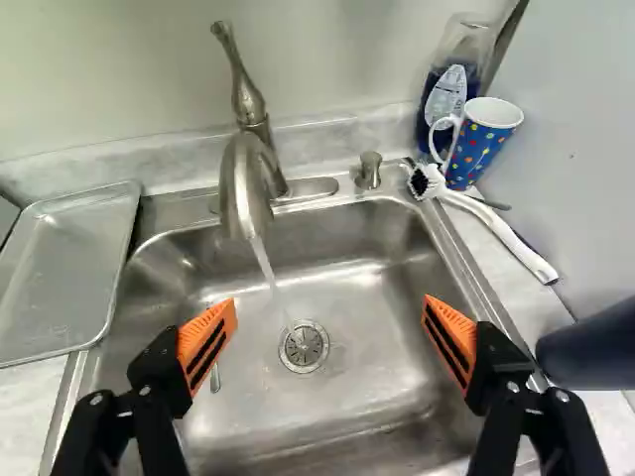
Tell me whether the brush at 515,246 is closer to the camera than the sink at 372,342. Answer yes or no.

yes

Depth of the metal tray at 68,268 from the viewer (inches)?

Close to 15.4 in.

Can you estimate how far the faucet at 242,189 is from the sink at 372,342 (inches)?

I'd say 17.4 in.

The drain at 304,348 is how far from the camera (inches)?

I'd say 20.8 in.

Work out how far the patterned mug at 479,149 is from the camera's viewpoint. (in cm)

The patterned mug at 479,149 sits about 38.5 cm away.

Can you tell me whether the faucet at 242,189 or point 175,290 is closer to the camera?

The faucet at 242,189 is in front.

